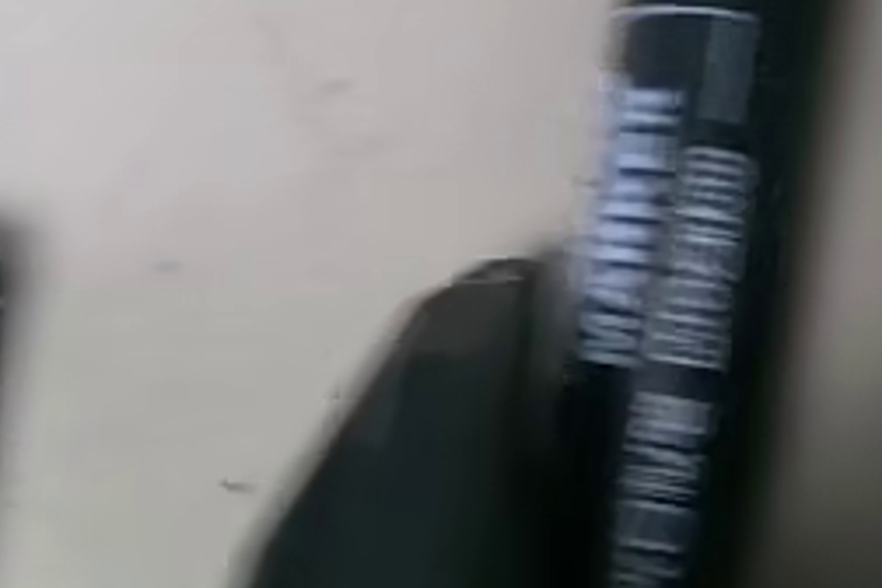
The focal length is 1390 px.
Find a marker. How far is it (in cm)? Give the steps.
Position in the image: (680, 264)
Edge pixels: (572, 294), (779, 328)
Span in the image = sqrt((779 - 572)**2 + (328 - 294)**2) = 210 px
Actual span ~ 1.9 cm
Distance from the camera = focal length * actual span / span in the image = 1390 * 1.9 / 210 = 12.6 cm
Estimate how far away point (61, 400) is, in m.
0.131
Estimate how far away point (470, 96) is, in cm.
13.1
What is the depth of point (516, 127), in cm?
13.0
